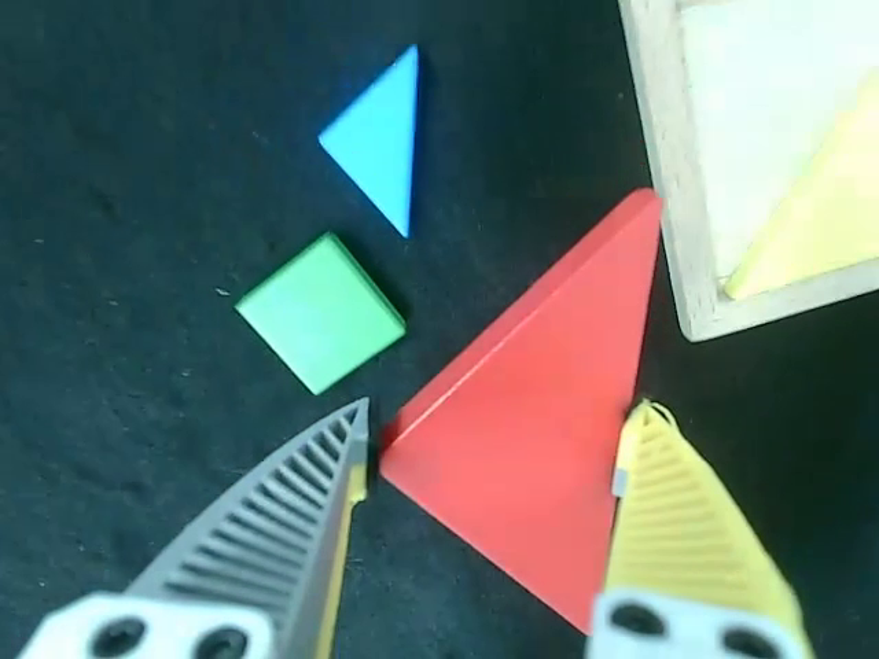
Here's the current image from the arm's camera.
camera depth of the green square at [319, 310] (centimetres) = 18
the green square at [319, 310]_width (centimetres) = 4
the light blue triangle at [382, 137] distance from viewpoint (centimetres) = 16
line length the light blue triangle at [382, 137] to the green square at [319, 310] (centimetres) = 5
